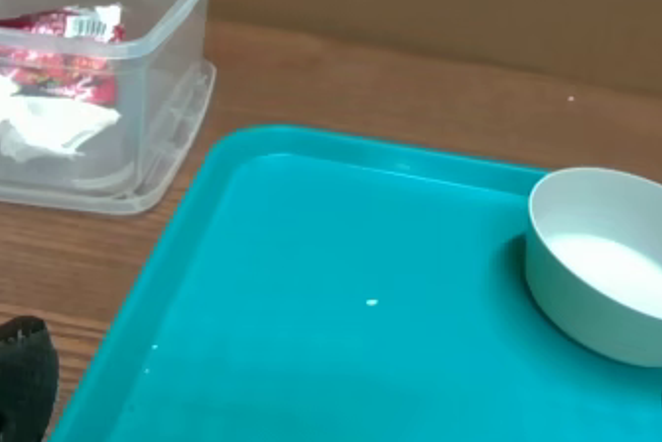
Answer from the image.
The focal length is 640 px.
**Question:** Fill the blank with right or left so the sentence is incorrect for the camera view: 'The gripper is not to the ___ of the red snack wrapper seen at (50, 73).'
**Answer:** Right.

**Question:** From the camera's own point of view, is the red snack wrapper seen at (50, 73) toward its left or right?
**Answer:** Left.

